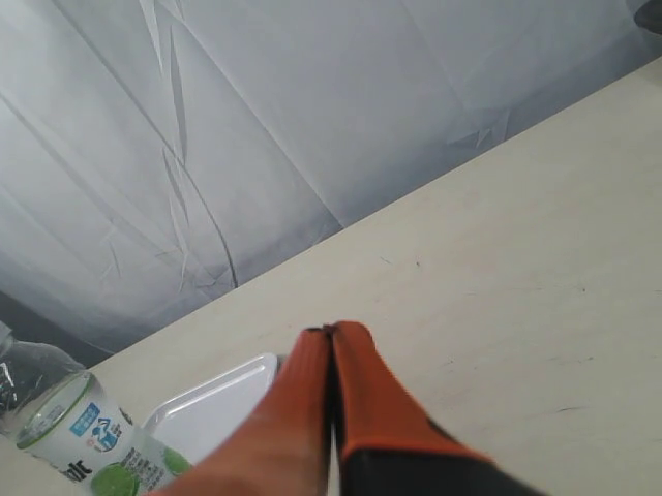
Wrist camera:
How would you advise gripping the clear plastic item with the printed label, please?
Please grip it gently around its sides, as thin plastic could be squashed by too much force.

Which is closer to the camera if you compare the tray located at (212,408) and the bottle located at (71,430)? Answer in a sentence.
Of the tray located at (212,408) and the bottle located at (71,430), the one in front from the camera's view is the bottle.

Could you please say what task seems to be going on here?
The gripper seems to be working at a tabletop, perhaps about to pick up or move an object, though the exact task isn't clear.

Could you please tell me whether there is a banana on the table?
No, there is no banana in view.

Find the distance between the spot at (546,454) and the camera. (Unit: cm) Answer in a sentence.
The picture puts the spot at (546,454) at a depth of 30.1cm.

What's the straight distance from the bottle located at (71,430) over to the tray located at (212,408) (cm)? Answer in a sentence.
The real-world distance between the bottle located at (71,430) and the tray located at (212,408) is approximately 18.1cm.

